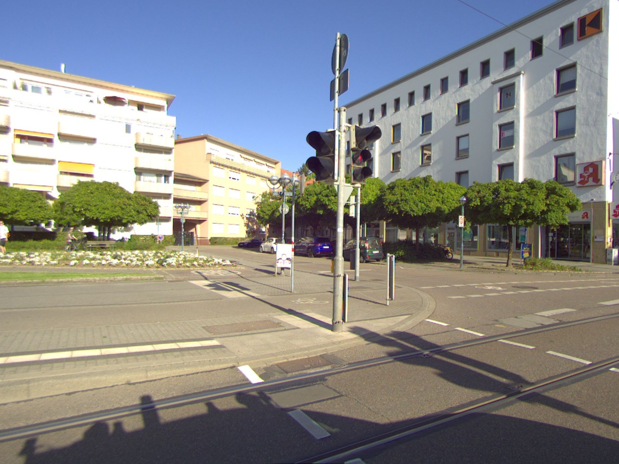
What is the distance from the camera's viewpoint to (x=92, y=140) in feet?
144

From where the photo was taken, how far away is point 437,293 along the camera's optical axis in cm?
1068

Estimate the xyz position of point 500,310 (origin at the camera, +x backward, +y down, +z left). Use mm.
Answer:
(-8121, 1611, -4085)

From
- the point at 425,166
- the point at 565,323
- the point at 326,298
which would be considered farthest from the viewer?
the point at 425,166

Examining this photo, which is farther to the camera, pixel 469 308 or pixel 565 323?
pixel 469 308

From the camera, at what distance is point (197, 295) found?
31.0ft

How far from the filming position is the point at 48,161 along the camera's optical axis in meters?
41.9

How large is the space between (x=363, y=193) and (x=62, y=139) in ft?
115

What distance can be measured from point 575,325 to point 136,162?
4666 cm

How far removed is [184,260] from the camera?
18.0 m

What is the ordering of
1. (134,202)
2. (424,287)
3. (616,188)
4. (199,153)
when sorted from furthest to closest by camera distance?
(199,153) > (134,202) > (616,188) > (424,287)

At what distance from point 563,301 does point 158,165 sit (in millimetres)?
45358

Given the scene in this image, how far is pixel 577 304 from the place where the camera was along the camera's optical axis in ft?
29.1

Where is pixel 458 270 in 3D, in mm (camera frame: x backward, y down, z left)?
(-18170, 1792, -7130)

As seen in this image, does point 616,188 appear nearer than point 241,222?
Yes

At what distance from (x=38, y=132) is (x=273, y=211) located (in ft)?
88.9

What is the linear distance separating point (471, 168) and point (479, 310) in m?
28.1

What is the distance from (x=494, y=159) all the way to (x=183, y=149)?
44750mm

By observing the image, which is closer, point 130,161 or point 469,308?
point 469,308

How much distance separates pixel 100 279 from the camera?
40.0 ft

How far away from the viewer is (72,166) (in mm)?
42377

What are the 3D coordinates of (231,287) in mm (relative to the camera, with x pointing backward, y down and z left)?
(-11010, 1539, 2254)

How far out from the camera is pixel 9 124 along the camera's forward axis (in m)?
39.9
